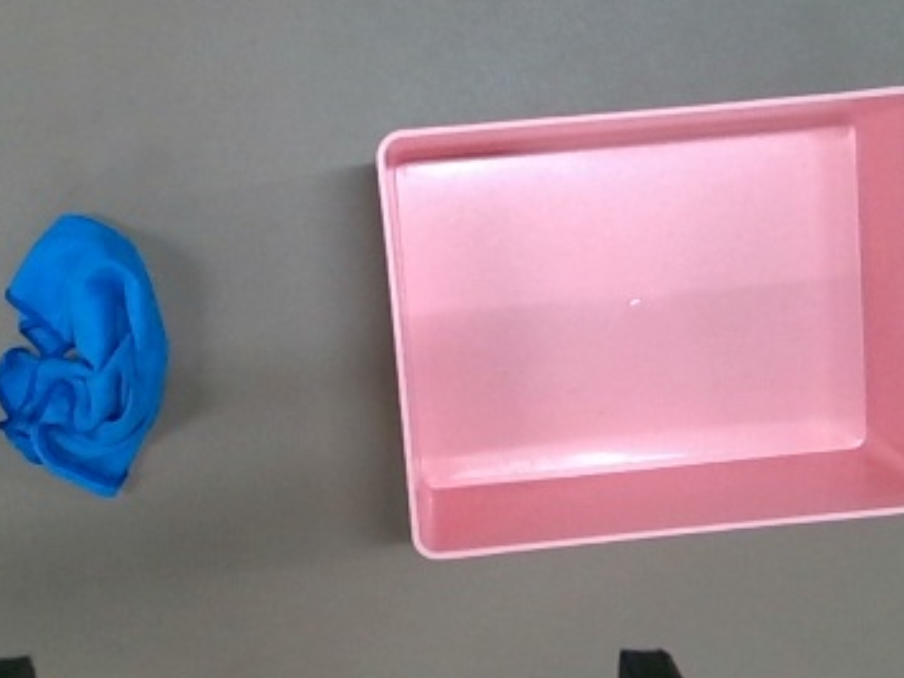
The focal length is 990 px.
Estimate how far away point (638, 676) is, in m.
0.14
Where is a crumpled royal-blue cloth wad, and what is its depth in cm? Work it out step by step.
Location: (87, 356)
Opposite edges: (65, 477), (103, 224)
Span in pixels = √((103 − 65)² + (477 − 224)²) = 256 px
Real span ≈ 16.0 cm
Distance from the camera = focal length × real span ÷ span in pixels = 990 × 16.0 ÷ 256 = 61.9 cm
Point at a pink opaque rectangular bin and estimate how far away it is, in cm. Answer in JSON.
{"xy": [674, 318], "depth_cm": 63.6}
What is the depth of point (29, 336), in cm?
60.7
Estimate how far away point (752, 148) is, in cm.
62.4
